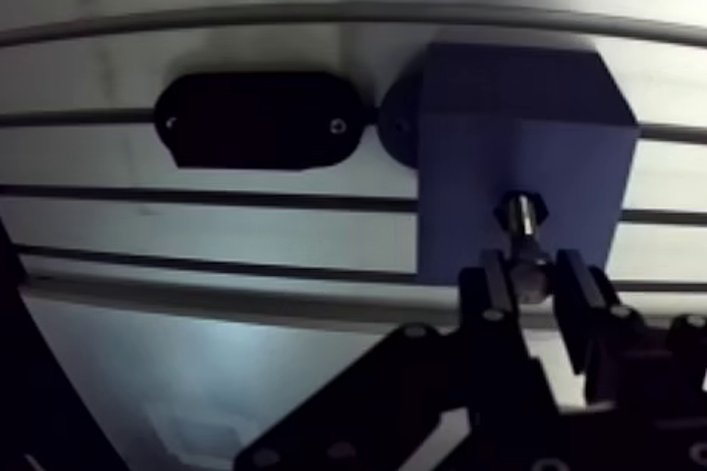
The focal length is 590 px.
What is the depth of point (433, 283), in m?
0.231
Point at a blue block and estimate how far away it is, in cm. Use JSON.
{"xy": [528, 125], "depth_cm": 19.0}
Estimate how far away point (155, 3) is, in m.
0.237
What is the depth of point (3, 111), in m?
0.273
